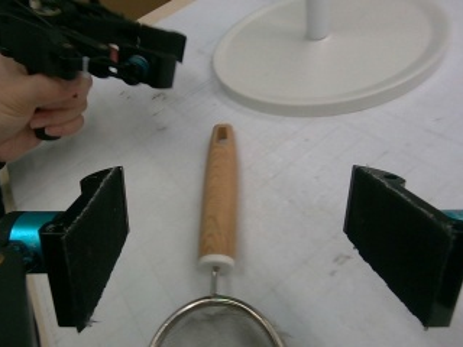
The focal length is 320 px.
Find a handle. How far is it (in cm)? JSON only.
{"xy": [220, 204], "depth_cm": 19.9}
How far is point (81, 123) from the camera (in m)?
0.289
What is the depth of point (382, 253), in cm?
8.8
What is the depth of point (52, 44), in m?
0.193
